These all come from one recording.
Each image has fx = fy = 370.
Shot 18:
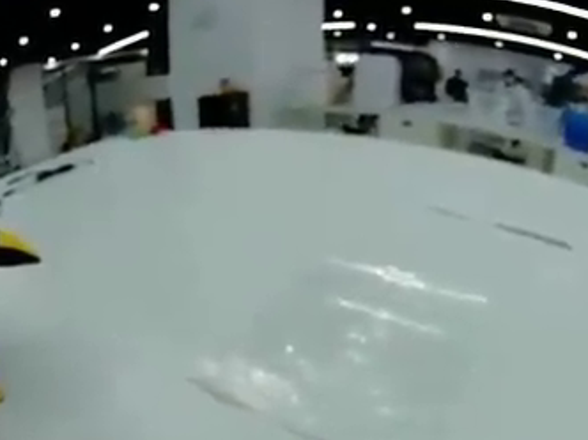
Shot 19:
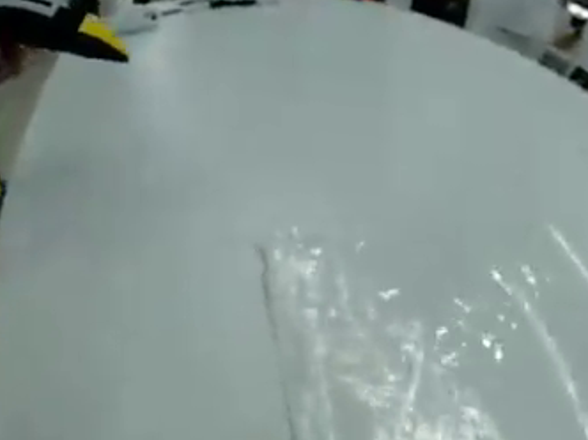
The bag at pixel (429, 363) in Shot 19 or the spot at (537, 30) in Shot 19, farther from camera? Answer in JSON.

{"estimate": "spot at (537, 30) in Shot 19"}

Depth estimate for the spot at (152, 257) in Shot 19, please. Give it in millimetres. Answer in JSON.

{"estimate_mm": 185}

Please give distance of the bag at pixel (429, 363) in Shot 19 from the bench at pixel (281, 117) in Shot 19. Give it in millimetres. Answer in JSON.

{"estimate_mm": 242}

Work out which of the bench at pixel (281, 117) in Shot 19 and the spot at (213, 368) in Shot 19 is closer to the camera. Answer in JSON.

{"estimate": "spot at (213, 368) in Shot 19"}

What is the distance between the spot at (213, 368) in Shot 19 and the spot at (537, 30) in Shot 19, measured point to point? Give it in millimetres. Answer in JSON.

{"estimate_mm": 2614}

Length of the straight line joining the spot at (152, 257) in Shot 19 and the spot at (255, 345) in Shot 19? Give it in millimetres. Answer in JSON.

{"estimate_mm": 76}

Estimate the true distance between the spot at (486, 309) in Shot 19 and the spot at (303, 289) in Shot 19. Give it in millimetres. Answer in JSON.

{"estimate_mm": 94}

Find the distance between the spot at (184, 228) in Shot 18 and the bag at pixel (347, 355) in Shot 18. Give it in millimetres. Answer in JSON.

{"estimate_mm": 309}

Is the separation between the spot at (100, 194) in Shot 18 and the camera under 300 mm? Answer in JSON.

{"estimate": false}

